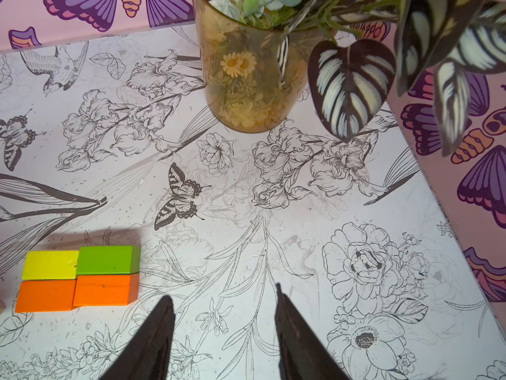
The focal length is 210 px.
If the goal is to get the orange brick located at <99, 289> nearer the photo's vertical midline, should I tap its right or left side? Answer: left
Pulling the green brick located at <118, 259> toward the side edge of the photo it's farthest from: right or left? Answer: right
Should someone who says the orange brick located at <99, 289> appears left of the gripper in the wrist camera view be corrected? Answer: no
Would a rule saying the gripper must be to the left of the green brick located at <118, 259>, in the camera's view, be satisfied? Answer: no
